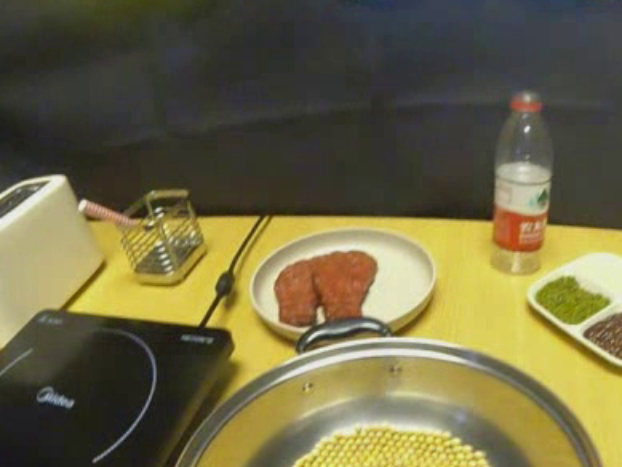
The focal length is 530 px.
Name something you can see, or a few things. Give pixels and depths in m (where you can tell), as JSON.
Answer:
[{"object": "wire basket", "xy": [162, 232]}, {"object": "black induction cooktop", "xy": [55, 439], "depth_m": 0.340}, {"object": "shallow steel pot", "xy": [486, 421], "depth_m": 0.338}, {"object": "bottle", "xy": [518, 181], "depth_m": 0.515}, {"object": "white toaster", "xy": [10, 256], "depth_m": 0.524}, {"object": "cable", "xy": [223, 283]}]

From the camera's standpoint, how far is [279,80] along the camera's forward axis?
2.202ft

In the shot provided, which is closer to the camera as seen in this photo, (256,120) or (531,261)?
(531,261)

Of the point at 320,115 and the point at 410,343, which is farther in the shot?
the point at 320,115

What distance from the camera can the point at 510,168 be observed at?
51.9 centimetres

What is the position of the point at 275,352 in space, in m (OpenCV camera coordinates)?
(-0.035, 0.136, 0.502)

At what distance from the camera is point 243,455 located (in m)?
0.331

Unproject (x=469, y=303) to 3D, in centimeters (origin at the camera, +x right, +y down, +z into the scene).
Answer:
(17.4, 8.2, 53.6)

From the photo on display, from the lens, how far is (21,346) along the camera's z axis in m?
0.458

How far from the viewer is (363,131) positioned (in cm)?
68.2

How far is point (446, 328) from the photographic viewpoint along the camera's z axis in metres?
0.504

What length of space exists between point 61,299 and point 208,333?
0.912 ft

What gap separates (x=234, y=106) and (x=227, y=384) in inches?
17.44

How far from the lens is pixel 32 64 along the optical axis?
0.673m

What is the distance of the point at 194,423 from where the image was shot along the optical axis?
40.8 centimetres

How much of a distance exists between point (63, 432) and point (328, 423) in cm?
21.7

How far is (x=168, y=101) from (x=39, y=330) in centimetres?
41.2

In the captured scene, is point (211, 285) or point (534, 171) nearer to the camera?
point (534, 171)
